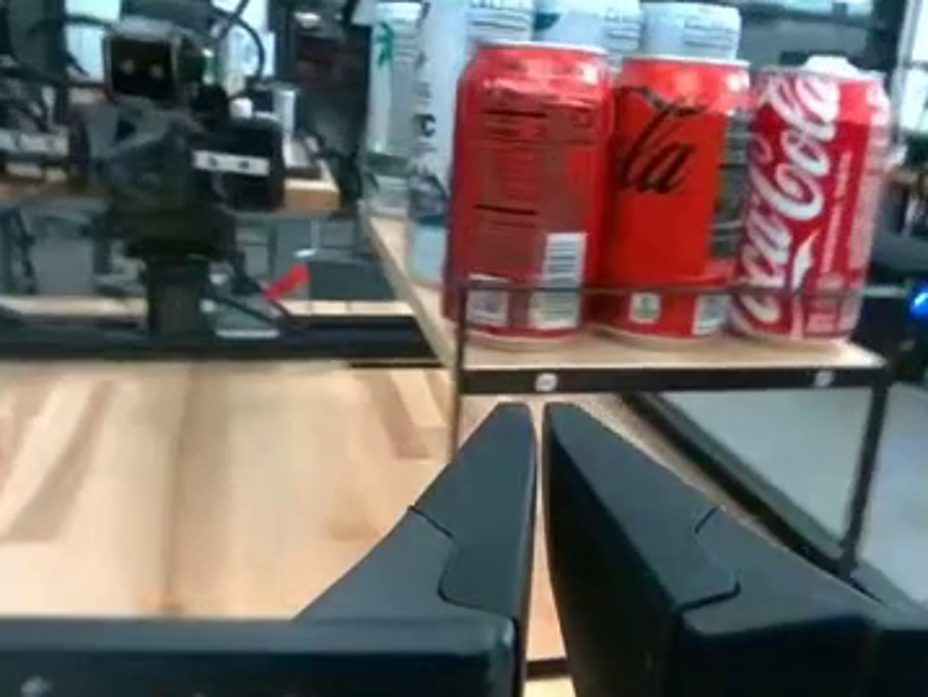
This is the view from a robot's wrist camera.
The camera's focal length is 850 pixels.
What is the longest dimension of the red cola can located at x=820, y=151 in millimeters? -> 121
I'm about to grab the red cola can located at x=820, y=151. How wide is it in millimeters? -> 59
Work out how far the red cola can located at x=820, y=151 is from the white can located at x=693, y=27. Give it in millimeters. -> 103
